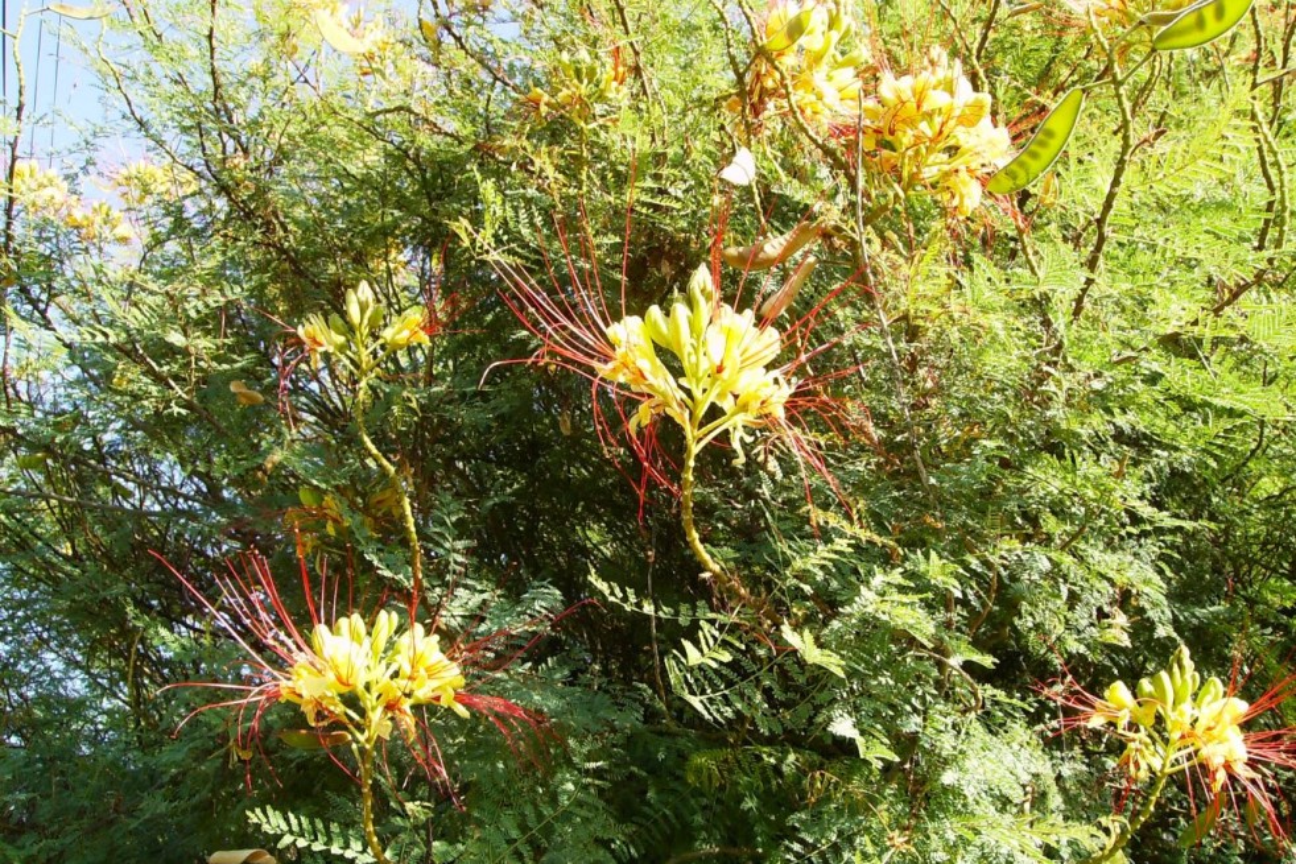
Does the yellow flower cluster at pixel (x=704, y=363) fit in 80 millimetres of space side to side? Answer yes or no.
No.

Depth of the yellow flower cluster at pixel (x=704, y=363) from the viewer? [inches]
30.6 inches.

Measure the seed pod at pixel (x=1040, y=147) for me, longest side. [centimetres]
8.3 centimetres.

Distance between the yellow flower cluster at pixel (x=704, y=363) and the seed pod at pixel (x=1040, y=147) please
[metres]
0.262 metres.

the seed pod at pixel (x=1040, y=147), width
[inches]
0.8 inches.

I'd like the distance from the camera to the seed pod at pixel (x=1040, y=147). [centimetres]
84.4 centimetres.

